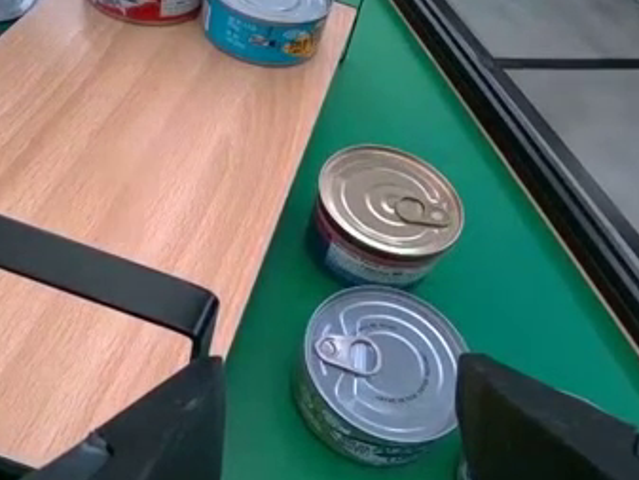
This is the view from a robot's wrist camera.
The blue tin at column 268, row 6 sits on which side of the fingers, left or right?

left

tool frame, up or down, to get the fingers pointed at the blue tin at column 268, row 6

up

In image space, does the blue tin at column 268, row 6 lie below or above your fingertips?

above

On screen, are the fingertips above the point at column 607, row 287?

no

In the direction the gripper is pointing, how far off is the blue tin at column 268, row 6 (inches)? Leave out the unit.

13.1

